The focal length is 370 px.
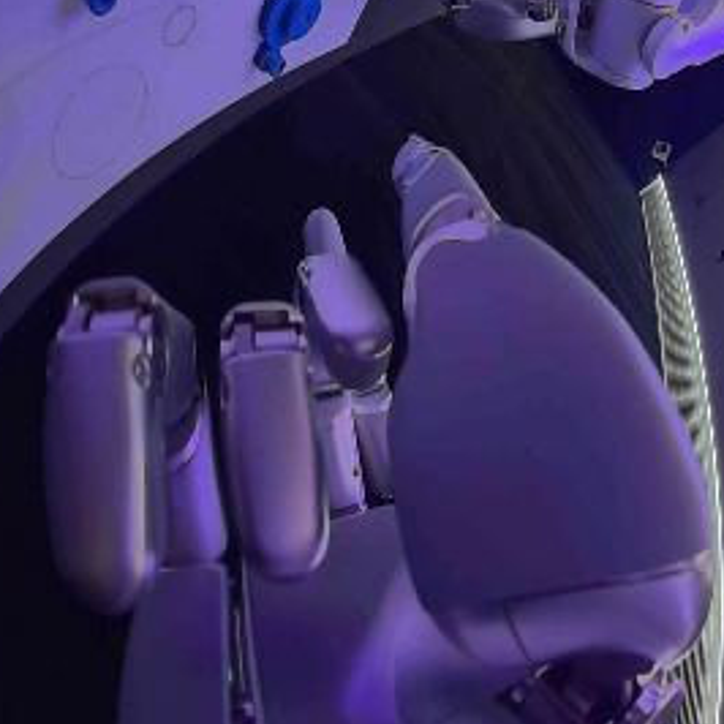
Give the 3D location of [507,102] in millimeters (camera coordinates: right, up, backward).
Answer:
(614, 900, -1322)

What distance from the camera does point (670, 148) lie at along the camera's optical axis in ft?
5.85

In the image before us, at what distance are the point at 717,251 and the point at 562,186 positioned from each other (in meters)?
1.00

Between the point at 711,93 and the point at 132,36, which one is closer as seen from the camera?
the point at 132,36

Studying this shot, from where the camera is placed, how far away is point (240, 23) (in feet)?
0.65

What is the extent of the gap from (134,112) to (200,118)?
0.07 meters

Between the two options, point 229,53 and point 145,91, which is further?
point 229,53

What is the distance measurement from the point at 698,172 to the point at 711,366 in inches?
52.47

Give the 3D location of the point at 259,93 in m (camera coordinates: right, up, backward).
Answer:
(-0.105, 0.200, -0.307)

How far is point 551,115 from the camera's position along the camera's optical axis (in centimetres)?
155.9

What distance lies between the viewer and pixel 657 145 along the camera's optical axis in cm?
181.9

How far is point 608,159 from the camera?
186.7 centimetres

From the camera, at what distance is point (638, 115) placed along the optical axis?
1795mm

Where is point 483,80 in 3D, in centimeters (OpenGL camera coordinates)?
(47.8, 92.7, -125.4)

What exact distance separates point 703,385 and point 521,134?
121.6 centimetres

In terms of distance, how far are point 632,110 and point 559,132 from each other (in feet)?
3.15

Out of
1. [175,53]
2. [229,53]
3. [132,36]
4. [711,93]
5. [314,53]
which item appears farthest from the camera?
[711,93]

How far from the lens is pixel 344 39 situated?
0.35m

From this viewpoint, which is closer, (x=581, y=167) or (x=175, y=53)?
(x=175, y=53)

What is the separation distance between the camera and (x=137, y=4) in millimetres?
115

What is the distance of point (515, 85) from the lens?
142.3 cm

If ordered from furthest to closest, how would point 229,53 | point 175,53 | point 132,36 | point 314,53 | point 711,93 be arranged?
1. point 711,93
2. point 314,53
3. point 229,53
4. point 175,53
5. point 132,36

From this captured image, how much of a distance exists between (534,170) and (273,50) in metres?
1.38
